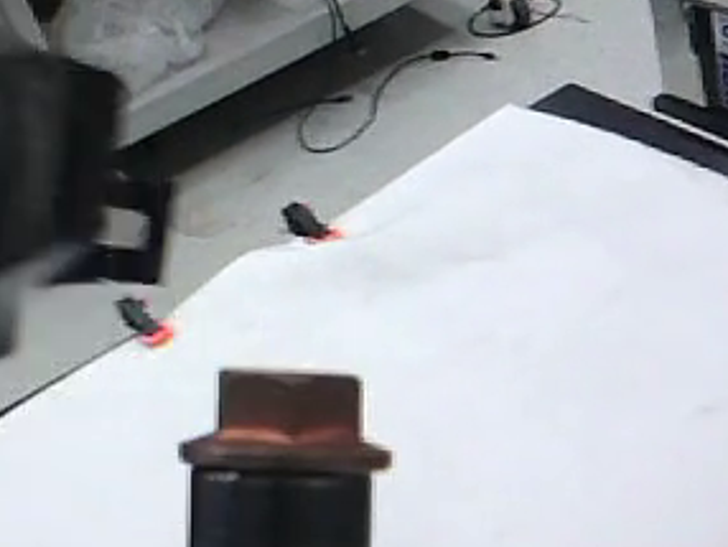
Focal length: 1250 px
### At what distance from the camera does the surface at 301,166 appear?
2300 mm

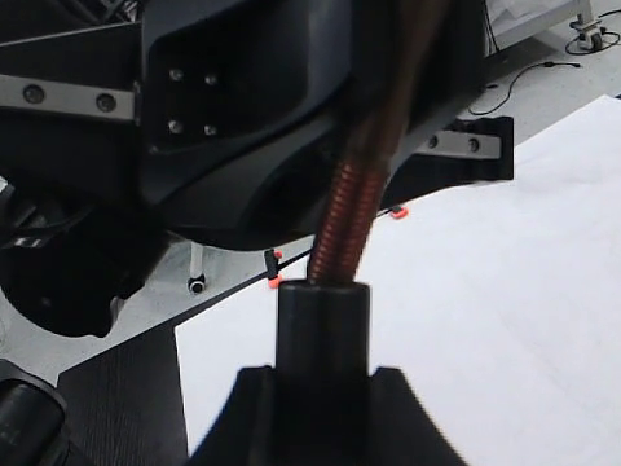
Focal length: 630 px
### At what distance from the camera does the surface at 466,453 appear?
470 mm

